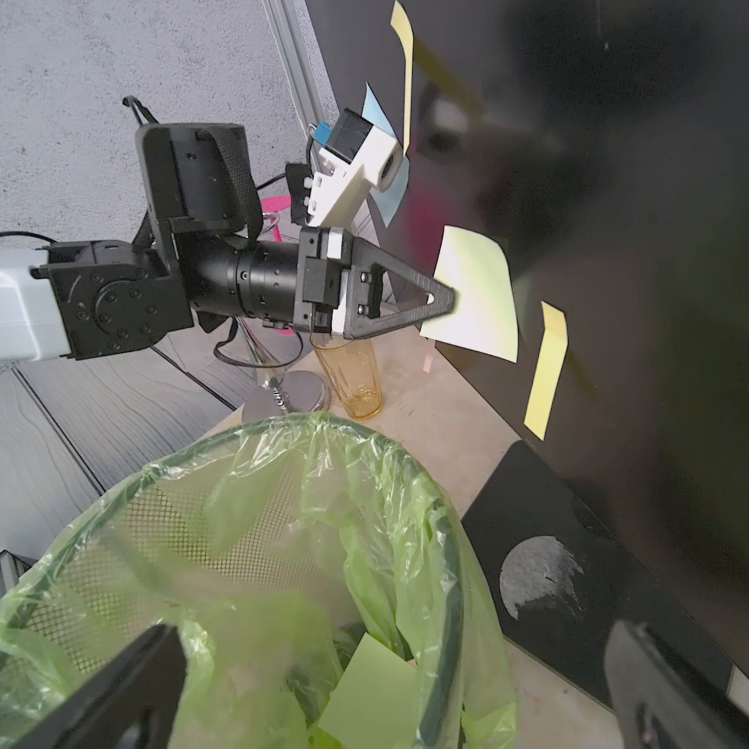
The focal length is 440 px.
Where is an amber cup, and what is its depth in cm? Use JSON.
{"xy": [350, 377], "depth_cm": 60.9}
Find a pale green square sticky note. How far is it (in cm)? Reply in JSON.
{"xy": [482, 297], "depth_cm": 29.1}
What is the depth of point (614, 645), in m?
0.090
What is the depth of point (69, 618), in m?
0.242
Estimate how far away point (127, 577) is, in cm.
27.0
